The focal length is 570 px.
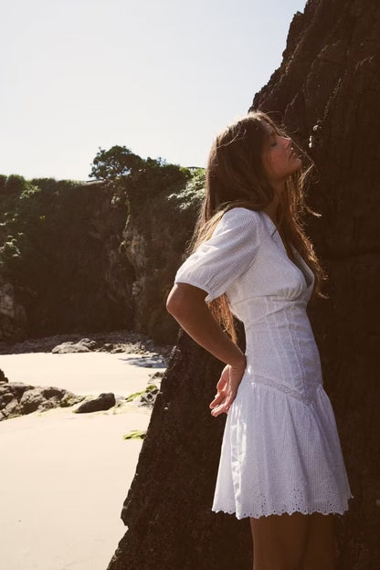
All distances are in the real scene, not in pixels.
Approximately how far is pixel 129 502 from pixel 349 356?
5.04ft

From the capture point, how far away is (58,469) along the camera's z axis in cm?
578

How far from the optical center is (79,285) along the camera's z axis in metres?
28.6

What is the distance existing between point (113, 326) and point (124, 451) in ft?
66.9

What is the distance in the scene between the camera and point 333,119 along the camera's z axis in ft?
10.9

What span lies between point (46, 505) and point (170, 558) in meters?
2.00

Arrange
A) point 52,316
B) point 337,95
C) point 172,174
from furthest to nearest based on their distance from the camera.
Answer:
point 52,316, point 172,174, point 337,95

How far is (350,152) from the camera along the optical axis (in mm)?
3305

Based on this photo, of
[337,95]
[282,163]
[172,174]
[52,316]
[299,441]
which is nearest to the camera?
[299,441]

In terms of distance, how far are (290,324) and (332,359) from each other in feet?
4.53

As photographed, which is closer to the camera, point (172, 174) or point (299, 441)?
point (299, 441)

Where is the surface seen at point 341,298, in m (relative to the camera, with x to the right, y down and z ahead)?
(0.86, 0.08, 3.22)

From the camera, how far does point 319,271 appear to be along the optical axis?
2291mm

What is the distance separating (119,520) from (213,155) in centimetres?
336

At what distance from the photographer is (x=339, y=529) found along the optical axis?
2.92 m

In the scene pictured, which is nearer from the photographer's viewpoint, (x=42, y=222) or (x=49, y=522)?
(x=49, y=522)

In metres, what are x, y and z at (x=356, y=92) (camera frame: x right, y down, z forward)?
(0.97, -1.12, 3.29)

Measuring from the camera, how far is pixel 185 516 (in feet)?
10.4

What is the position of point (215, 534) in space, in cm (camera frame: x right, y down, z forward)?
(14, 135, 307)

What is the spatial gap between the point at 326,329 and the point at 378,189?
2.78 ft

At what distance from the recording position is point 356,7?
353cm

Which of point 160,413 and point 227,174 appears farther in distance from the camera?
point 160,413

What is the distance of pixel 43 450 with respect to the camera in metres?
6.53
